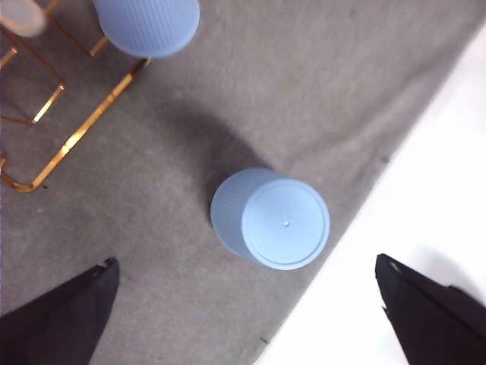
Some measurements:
- How far would my fingertips travel in a straight line to get to the blue cup located at [270, 220]? Round it.
- About 9cm.
